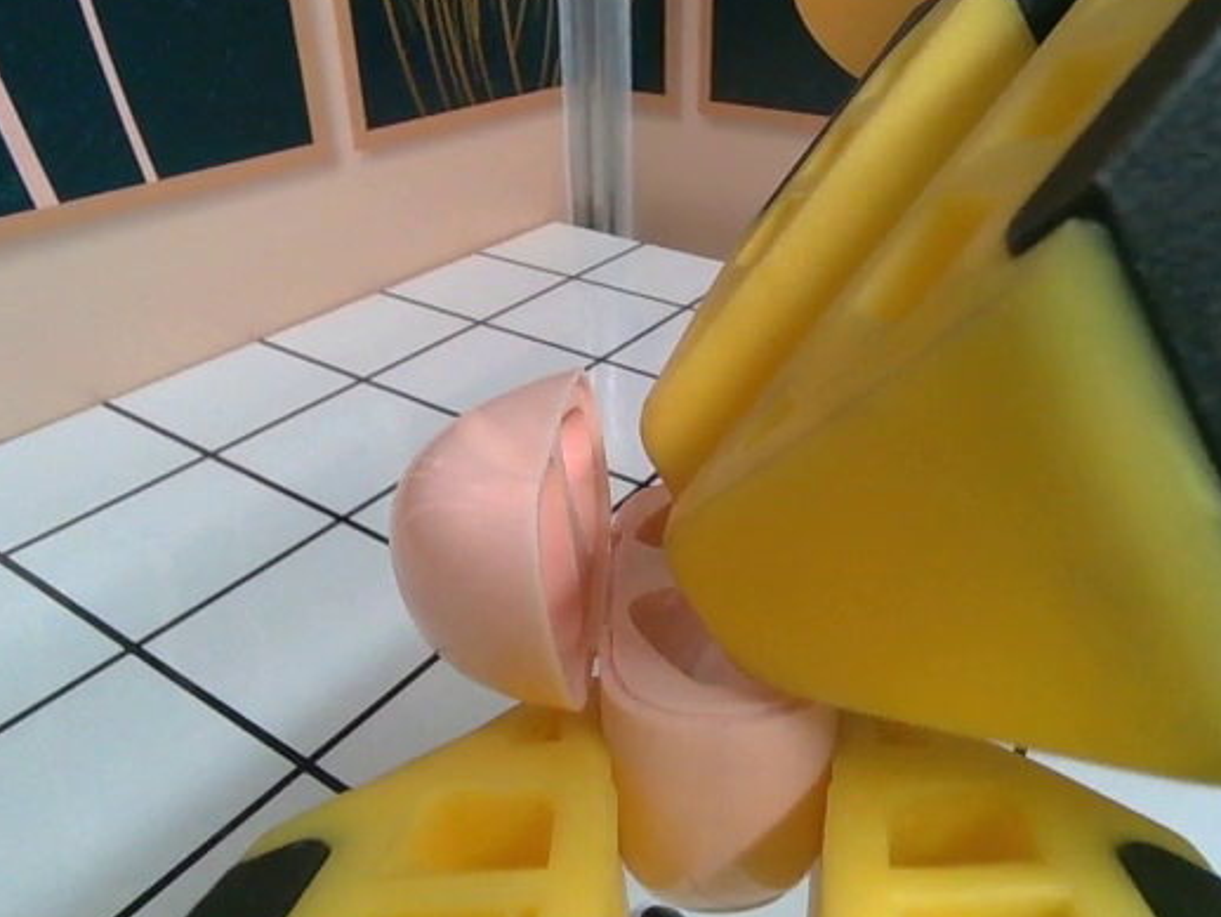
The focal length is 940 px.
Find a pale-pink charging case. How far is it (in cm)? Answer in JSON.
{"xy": [538, 592], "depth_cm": 7.4}
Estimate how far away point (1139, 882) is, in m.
0.060
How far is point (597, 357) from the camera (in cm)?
58.0
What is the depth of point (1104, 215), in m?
0.042
